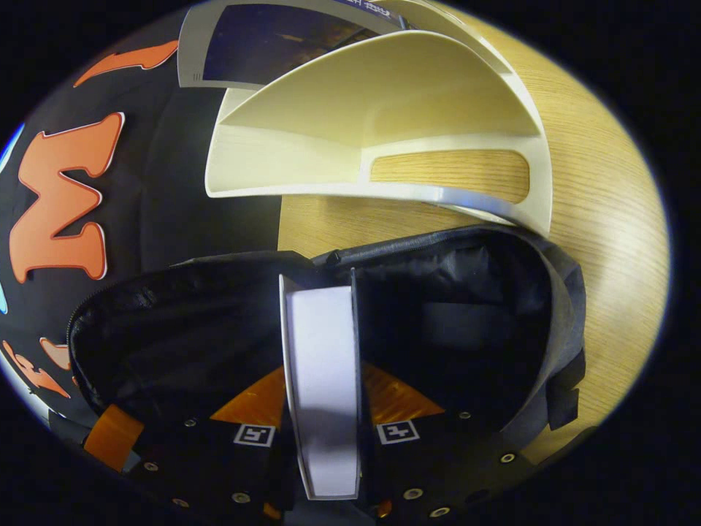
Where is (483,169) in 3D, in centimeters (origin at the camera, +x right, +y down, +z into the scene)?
(11.0, -8.4, 15.4)

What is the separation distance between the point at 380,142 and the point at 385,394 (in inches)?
10.35

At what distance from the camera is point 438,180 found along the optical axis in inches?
7.51

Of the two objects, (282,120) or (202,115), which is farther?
(202,115)

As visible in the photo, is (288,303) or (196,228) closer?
(288,303)

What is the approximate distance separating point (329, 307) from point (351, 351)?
27 millimetres

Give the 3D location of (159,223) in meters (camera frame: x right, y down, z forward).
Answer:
(-0.341, -0.085, 0.314)

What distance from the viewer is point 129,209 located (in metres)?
0.260

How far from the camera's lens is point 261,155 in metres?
0.201

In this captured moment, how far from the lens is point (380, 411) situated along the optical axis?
0.082m

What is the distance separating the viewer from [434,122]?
156 millimetres

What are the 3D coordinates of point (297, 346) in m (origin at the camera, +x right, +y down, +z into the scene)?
(-0.025, 0.046, 0.105)

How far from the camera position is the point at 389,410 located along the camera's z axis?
0.082m

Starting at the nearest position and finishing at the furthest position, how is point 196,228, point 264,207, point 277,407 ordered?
point 277,407
point 196,228
point 264,207

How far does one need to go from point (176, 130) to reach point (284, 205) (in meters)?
0.308

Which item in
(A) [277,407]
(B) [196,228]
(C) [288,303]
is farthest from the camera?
(B) [196,228]

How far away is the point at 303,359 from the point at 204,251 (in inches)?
15.88

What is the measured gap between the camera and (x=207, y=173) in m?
0.176

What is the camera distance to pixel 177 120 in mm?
262

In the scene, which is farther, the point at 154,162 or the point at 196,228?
the point at 196,228

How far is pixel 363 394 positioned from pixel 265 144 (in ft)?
0.826

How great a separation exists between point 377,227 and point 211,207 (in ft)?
1.073

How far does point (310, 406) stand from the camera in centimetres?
9.4
